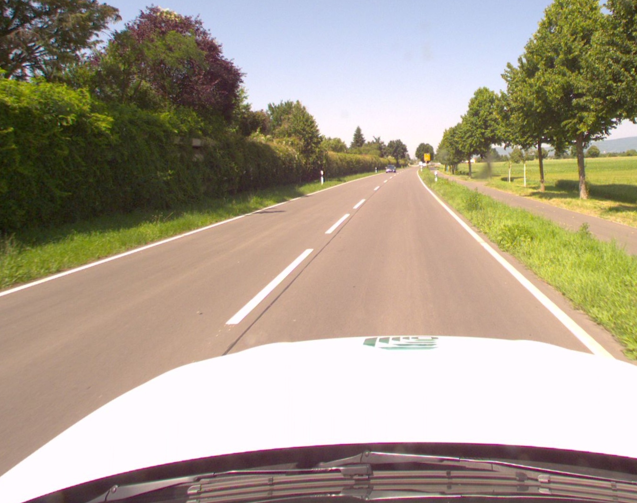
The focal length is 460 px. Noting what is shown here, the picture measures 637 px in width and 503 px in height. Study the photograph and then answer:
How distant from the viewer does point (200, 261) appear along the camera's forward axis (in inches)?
322

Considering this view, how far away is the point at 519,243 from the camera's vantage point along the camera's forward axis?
767cm

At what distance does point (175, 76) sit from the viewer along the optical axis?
19842 millimetres

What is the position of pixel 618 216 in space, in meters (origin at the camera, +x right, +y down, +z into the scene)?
(11.44, -1.17, 16.18)

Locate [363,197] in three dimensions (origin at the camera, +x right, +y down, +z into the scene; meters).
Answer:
(2.17, -2.48, 21.62)

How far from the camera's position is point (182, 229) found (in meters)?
12.0

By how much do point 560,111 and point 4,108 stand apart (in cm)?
2202

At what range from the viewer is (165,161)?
15.7 meters

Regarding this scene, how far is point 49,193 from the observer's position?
35.5 feet

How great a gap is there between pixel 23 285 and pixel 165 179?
7.21 metres

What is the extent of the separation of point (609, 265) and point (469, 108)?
50110 mm

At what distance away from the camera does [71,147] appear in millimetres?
11277

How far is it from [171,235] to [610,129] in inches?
921

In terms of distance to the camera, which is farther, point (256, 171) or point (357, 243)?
point (256, 171)

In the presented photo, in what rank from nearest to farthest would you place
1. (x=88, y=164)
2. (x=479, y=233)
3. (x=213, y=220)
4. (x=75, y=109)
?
(x=479, y=233) → (x=75, y=109) → (x=88, y=164) → (x=213, y=220)

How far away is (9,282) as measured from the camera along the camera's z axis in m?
7.23

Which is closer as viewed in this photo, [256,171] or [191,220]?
[191,220]

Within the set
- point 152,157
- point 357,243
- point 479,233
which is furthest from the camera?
point 152,157

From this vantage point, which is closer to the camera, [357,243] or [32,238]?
[357,243]

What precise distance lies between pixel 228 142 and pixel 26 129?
1094 centimetres

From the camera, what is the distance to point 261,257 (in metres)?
8.22

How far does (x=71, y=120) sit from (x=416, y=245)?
8.14m

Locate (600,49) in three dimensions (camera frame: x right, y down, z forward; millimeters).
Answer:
(10150, -7012, 14315)
